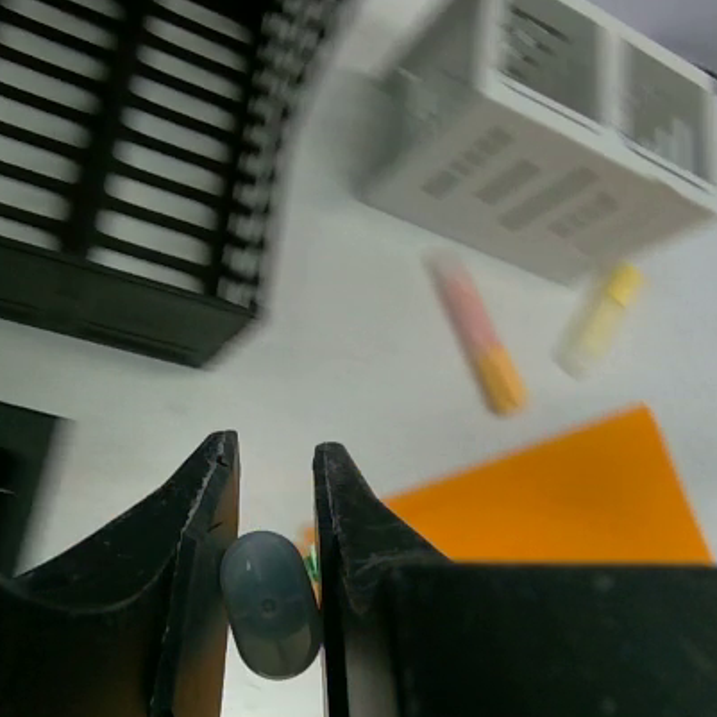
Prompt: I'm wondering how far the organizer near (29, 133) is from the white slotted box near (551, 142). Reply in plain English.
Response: Somewhere around 11.5 inches.

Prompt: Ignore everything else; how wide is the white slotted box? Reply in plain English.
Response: 8.8 inches

